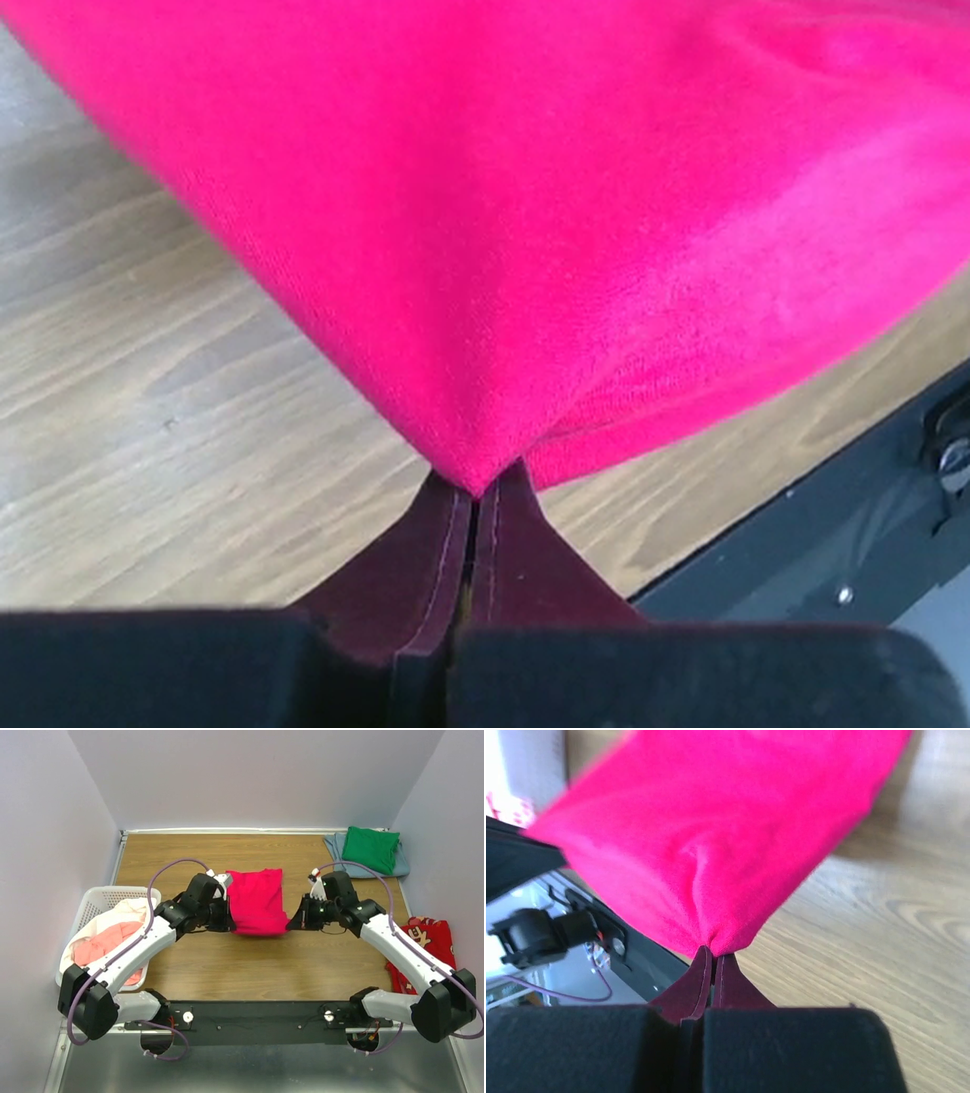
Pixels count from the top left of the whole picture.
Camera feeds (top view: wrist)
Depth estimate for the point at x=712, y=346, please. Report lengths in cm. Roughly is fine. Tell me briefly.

Measured from the camera, the point at x=712, y=346 is 16 cm away.

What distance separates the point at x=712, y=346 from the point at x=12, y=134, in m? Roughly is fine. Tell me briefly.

From the point at x=712, y=346 to the point at x=12, y=134 it is 0.20 m.

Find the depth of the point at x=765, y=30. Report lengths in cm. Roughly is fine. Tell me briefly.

Seen from the camera, the point at x=765, y=30 lies at a depth of 19 cm.

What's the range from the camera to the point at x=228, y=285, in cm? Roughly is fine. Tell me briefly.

The depth of the point at x=228, y=285 is 27 cm.

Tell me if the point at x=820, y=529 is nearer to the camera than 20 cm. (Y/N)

N

